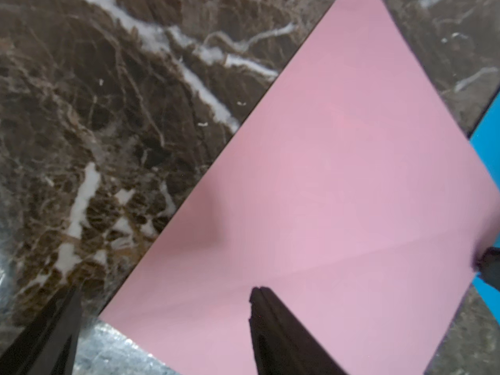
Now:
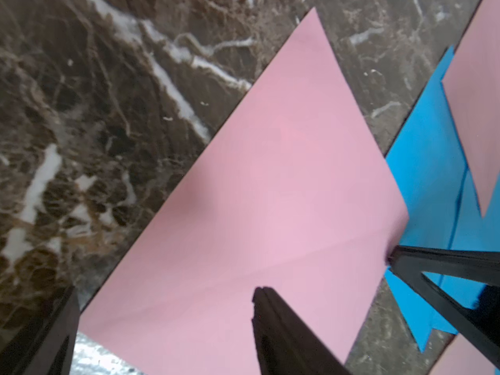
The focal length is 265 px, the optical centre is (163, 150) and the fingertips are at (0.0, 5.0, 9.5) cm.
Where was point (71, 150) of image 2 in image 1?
[109, 166]
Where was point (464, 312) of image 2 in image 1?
out of view
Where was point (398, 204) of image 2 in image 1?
[490, 197]
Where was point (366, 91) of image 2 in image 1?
[446, 62]
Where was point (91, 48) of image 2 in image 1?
[120, 65]
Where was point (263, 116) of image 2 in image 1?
[298, 102]
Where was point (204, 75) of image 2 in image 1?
[239, 73]
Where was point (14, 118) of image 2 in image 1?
[55, 142]
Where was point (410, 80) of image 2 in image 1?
out of view
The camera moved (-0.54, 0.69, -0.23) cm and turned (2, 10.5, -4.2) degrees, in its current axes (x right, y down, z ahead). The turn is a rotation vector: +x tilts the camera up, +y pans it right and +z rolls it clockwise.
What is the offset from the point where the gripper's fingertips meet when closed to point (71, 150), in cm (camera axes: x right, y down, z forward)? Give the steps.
Match in image 1: (109, 166)
Lens distortion: small
With the camera's turn undone = (109, 166) rotated by (-2, -10.5, 4.2) degrees = (54, 170)
Shift in y = 170 - 150 = 20 px
Pixels from centre = 170 - 150 = 20 px
Depth = (focal length × move down - pixels from centre × move ahead) / shift = (265 × 0.69 - 20 × (-0.23)) / 20 = (182.85 - (-4.6)) / 20 = 187.45 / 20 = 9.4 cm
Right of the camera = (x - centre x) × depth / focal length = (71 - 163) × 9.4 / 265 = -3.3 cm
Down from the camera = (y - centre y) × depth / focal length = (150 - 150) × 9.4 / 265 = 0.0 cm
From the fingertips = (right, down, depth) - fingertips = (-3.3, 0.0, 9.4) - (0.0, 5.0, 9.5) = (-3.3, -5.0, -0.1) cm
Between the fingers? no
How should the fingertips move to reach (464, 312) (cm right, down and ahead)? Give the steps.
Match in image 1: out of view, so can't triangulate
Estimated depth ≈ 16.7 cm
Right of the camera ≈ 19.1 cm
Down from the camera ≈ 9.6 cm
From the fingertips = (right, down, depth) - fingertips = (19.1, 9.6, 16.7) - (0.0, 5.0, 9.5) = (19.1, 4.6, 7.2) cm
Between the fingers? no
